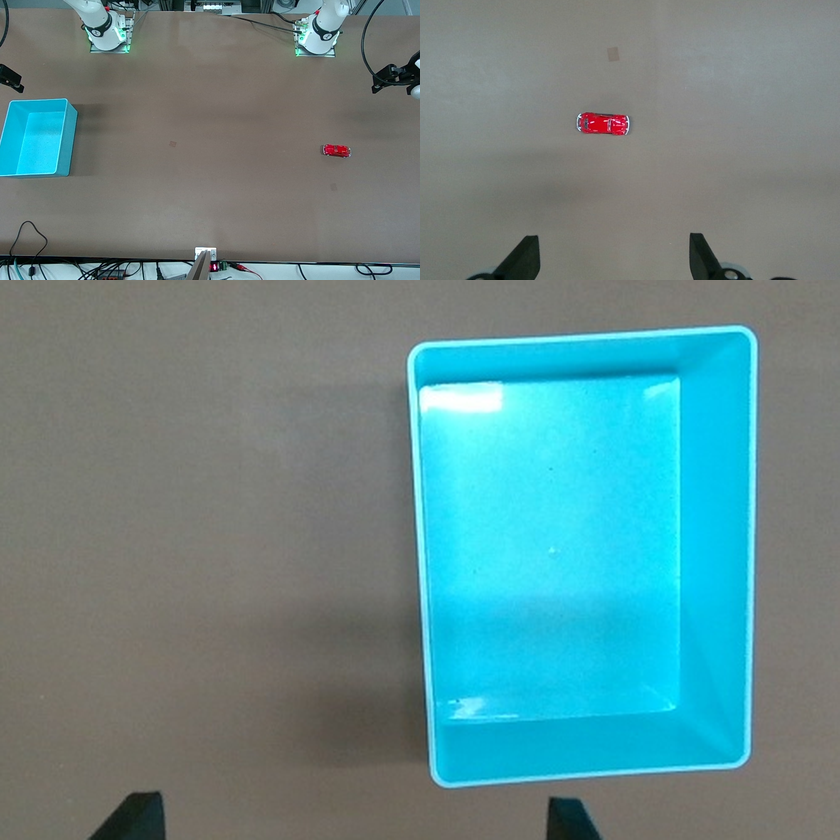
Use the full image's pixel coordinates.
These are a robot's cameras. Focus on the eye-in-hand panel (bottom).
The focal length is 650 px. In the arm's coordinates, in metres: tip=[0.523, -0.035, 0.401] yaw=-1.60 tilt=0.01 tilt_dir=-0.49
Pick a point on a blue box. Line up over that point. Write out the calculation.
Blue box: pixel (717, 541)
Going straight down, the gripper lands at: (385, 597)
Error right in the image ≈ 0.267 m
Error up in the image ≈ 0.049 m
Image right, in the arm's axes = (cos(yaw), sin(yaw)) = (cos(-1.60), sin(-1.60)) = (-0.029, -1.000)
Image up, in the arm's axes = (-sin(yaw), cos(yaw)) = (1.000, -0.029)
Move = error right × image right + error up × image up = 0.267 × (-0.029, -1.000) + 0.049 × (1.000, -0.029) = (0.041, -0.268) m
Goal = tip + move = (0.523, -0.035) + (0.041, -0.268) = (0.564, -0.303) m
Distance to move = √(0.041² + (-0.268)²) = 0.271 m
Lined up already (within 0.02 m)? 0.271 ≥ 0.02, so no
